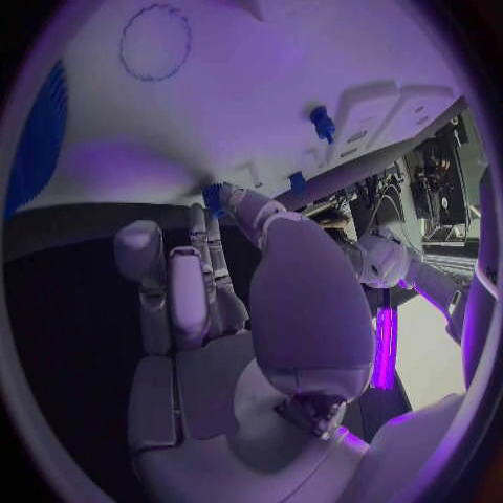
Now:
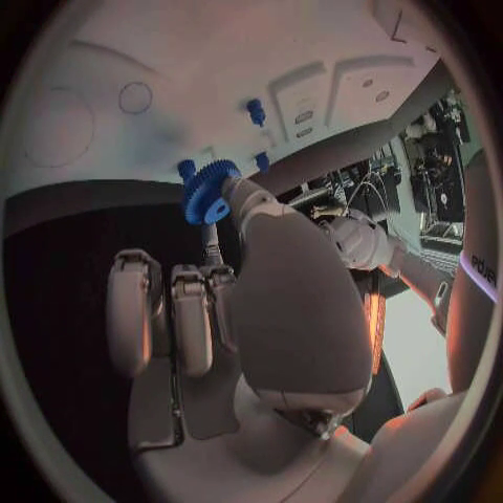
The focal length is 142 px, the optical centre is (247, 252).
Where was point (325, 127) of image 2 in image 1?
[366, 147]
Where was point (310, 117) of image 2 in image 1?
[362, 137]
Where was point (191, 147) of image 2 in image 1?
[225, 162]
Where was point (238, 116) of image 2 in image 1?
[299, 128]
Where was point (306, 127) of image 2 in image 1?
[353, 147]
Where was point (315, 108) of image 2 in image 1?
[371, 128]
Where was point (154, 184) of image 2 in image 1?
[167, 208]
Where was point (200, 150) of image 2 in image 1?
[236, 166]
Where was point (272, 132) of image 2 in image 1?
[320, 150]
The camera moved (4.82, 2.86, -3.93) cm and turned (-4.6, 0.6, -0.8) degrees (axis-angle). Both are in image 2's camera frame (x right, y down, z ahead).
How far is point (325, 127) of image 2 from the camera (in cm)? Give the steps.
Match in image 1: (366, 147)
Lens distortion: too large to triangulate
Depth ≈ 16.8 cm
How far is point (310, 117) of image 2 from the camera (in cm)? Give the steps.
Match in image 1: (362, 137)
Lens distortion: too large to triangulate
Depth ≈ 14.1 cm
